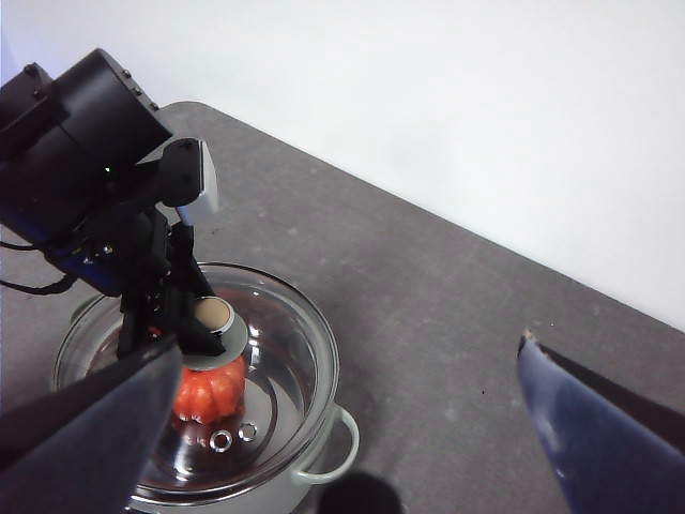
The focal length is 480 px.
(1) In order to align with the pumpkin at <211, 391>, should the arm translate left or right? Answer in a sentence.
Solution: Aligning the TCP with the pumpkin at <211, 391> requires a shift to the left.
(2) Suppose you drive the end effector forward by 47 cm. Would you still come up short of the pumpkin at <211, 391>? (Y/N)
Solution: N
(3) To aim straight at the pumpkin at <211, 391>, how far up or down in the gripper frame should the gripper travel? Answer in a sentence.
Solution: In the gripper's own frame, the pumpkin at <211, 391>'s up/down displacement from the approach line is 20.9 cm down.
